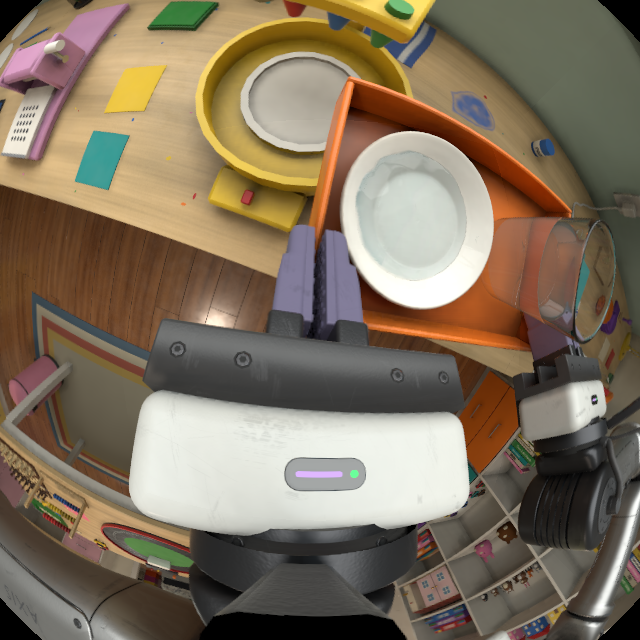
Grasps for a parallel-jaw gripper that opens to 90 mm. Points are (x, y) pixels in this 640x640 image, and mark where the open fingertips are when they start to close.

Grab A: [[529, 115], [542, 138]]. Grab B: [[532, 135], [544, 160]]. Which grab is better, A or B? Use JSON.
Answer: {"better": "B", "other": "misses"}

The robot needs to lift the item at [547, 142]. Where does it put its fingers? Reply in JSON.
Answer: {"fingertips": [[534, 135], [542, 161]]}

